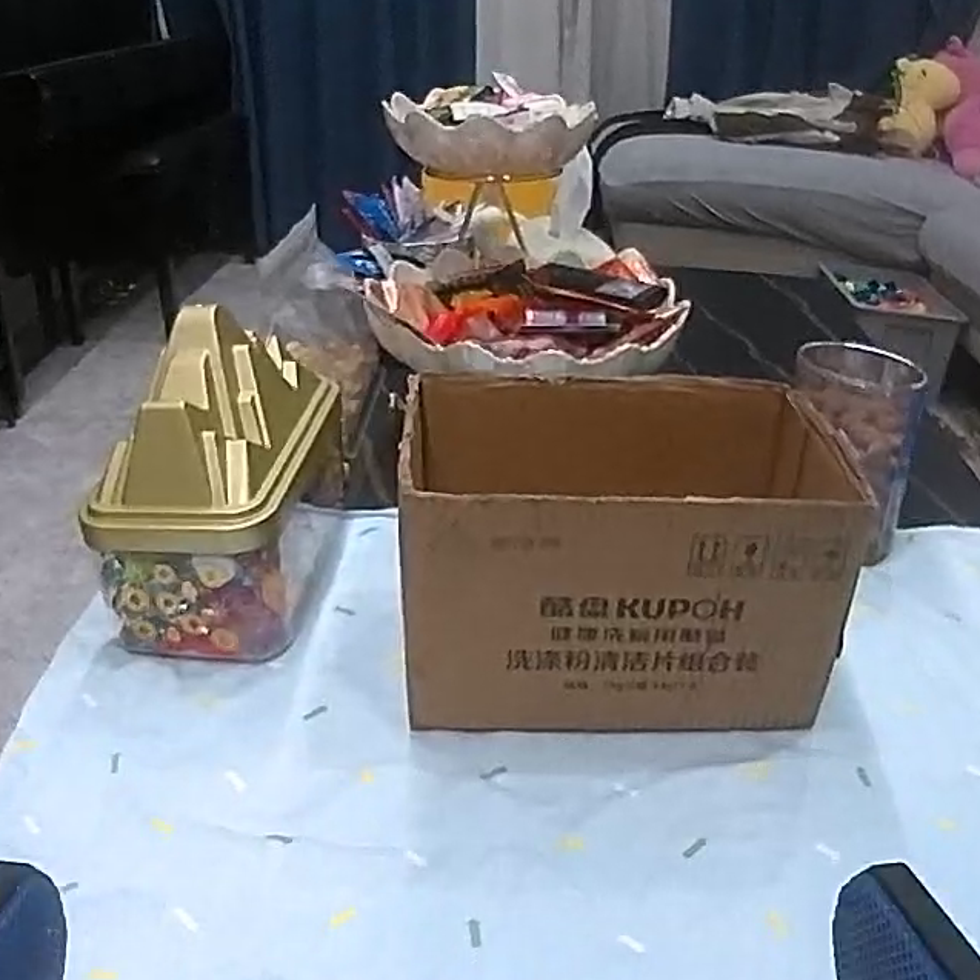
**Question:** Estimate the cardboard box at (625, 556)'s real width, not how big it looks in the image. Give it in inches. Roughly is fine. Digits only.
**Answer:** 9

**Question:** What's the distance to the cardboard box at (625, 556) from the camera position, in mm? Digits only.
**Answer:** 449

